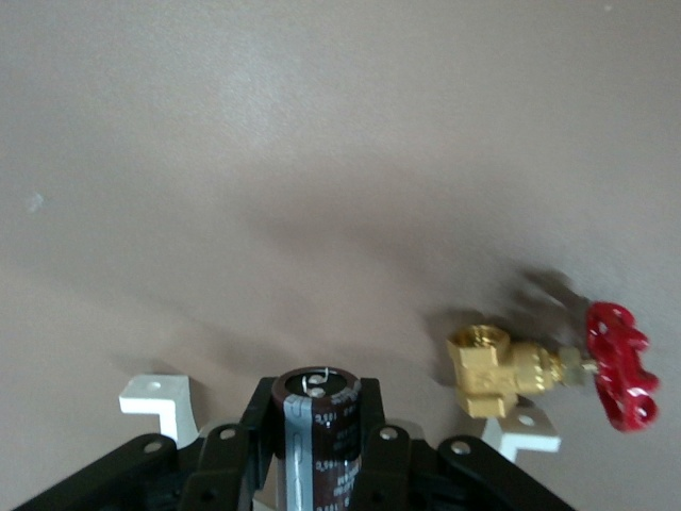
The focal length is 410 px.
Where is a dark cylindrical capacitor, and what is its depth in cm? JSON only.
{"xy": [315, 399], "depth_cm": 12.8}
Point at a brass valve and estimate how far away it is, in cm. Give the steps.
Pixel: (497, 369)
Opposite edges: (455, 371), (596, 371)
Span in the image = 596 - 455 = 141 px
Actual span ≈ 5.7 cm
Distance = focal length × actual span / span in the image = 410 × 5.7 / 141 = 16.6 cm
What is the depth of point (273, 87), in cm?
17.5
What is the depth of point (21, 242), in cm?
19.5
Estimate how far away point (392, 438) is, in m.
0.12
